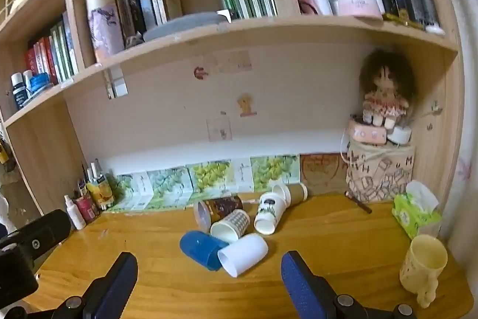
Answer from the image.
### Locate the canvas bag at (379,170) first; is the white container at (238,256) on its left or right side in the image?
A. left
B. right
A

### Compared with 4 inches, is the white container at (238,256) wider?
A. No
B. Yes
A

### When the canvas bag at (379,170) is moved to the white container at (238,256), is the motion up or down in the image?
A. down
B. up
A

